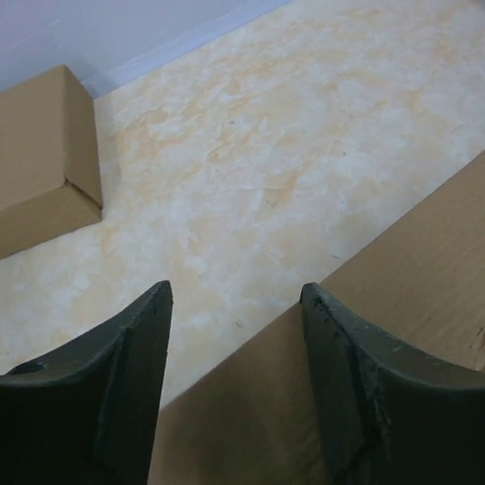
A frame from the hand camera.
To grasp the cardboard located at (5,181), the jaws have to slide left.
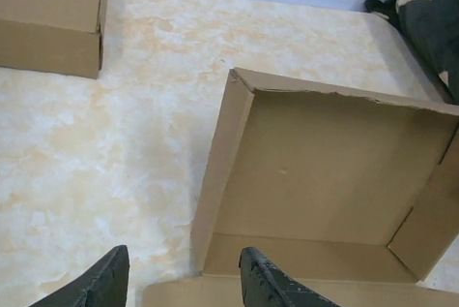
To grasp the box located at (37,23), the jaws have to slide left.
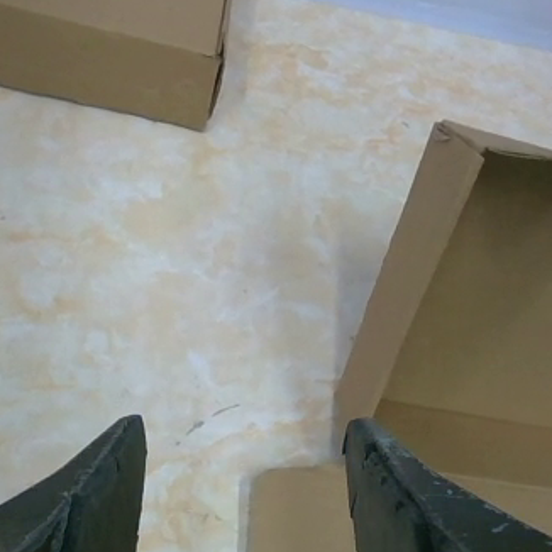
To grasp the box located at (114,27), the jaws have to slide left.
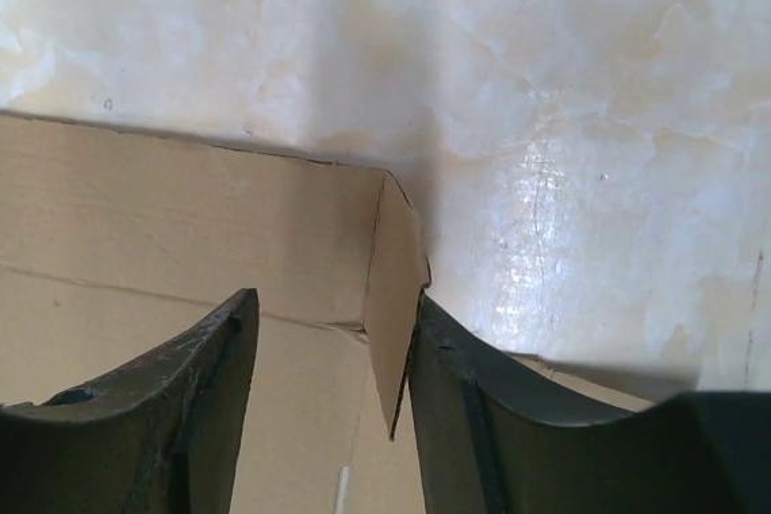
To grasp the box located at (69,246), the jaws have to slide left.
